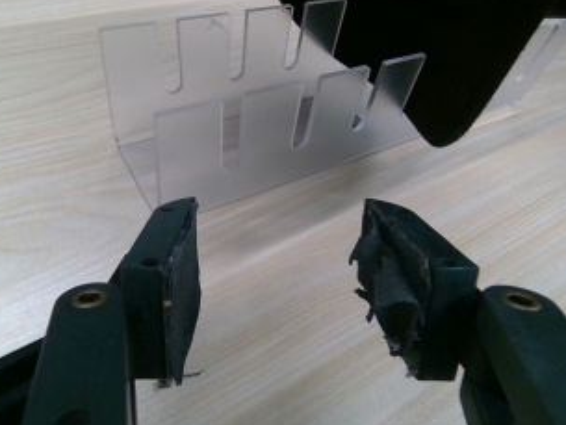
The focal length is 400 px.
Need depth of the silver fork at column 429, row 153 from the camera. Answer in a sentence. The camera can't see the silver fork from here.
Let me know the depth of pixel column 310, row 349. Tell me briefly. Estimated at 0.175 metres.
